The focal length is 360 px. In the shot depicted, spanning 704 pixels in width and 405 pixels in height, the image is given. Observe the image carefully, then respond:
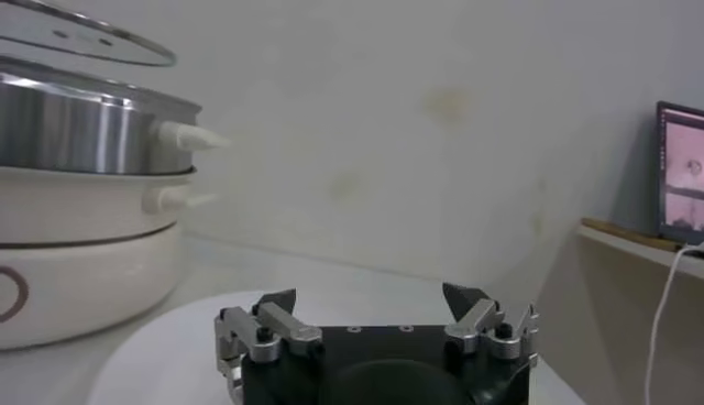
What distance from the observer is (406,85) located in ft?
2.07

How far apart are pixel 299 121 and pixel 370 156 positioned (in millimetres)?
139

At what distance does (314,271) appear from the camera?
595mm

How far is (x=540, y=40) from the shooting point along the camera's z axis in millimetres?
625

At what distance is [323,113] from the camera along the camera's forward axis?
0.64 metres

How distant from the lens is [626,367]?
0.72 meters

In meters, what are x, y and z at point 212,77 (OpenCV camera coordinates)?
(-0.250, -0.233, 0.636)

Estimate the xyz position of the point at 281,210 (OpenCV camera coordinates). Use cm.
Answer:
(-13.4, 0.2, 66.1)

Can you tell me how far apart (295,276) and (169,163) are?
0.27 meters

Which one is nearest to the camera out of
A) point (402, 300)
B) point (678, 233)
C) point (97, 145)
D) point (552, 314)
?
point (97, 145)

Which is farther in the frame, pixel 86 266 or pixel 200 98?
pixel 200 98

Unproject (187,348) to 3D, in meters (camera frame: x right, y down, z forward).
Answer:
(-0.142, 0.118, 0.306)

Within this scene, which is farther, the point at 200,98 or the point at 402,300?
the point at 200,98

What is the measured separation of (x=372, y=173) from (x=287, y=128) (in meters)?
0.17

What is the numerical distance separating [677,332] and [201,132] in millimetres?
908

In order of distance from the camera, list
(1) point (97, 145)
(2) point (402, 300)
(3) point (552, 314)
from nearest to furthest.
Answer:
(1) point (97, 145), (2) point (402, 300), (3) point (552, 314)

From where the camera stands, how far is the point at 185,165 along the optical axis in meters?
0.37

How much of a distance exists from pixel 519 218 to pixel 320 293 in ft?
1.32

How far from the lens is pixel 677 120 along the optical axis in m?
0.64

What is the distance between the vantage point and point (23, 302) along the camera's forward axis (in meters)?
0.27

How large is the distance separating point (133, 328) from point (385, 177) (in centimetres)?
44.4

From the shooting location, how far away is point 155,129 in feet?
1.06

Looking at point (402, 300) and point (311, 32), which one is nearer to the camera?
point (402, 300)
